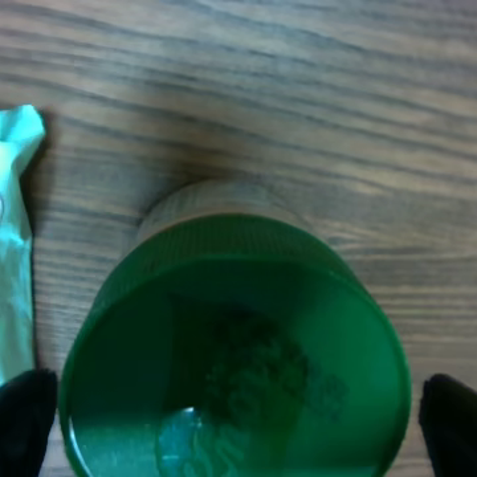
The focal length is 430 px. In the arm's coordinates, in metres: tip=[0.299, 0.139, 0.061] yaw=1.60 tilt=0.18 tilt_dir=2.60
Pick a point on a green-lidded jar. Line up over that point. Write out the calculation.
Green-lidded jar: pixel (236, 376)
Going straight down, the gripper lands at: (239, 394)
Offset right in the image ≈ -0.003 m
Offset up in the image ≈ 0.014 m
Image right, in the arm's axes = (cos(yaw), sin(yaw)) = (cos(1.60), sin(1.60)) = (-0.029, 1.000)
Image up, in the arm's axes = (-sin(yaw), cos(yaw)) = (-1.000, -0.029)
Move = offset right · image right + offset up · image up = -0.003 · (-0.029, 1.000) + 0.014 · (-1.000, -0.029) = (-0.014, -0.003) m
Target = tip + move = (0.299, 0.139) + (-0.014, -0.003) = (0.285, 0.136) m
Length of the move = √((-0.014)² + (-0.003)²) = 0.014 m
Lined up already (within 0.02 m)? 0.014 < 0.02, so yes
